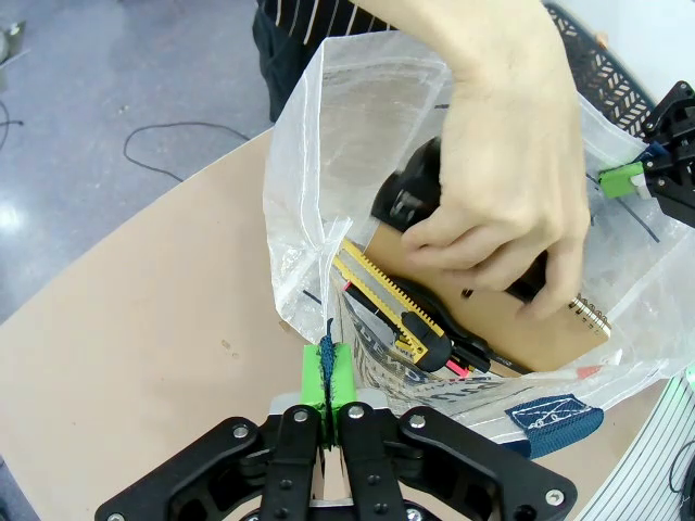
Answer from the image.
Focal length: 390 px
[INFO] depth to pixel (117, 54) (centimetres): 153.1
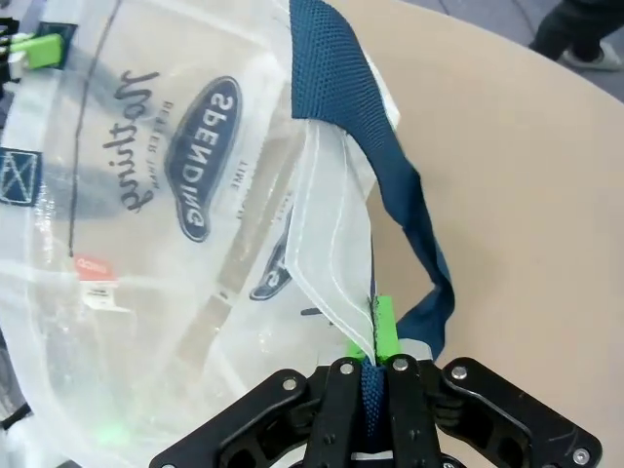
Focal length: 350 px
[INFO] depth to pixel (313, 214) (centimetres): 12.2
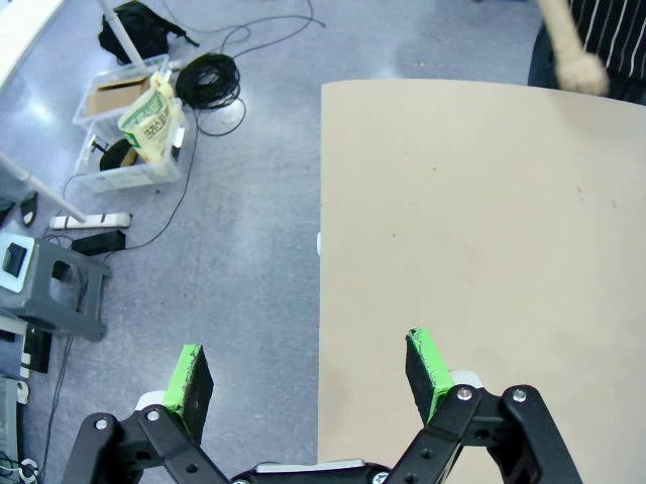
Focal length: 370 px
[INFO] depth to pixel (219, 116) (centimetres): 169.7
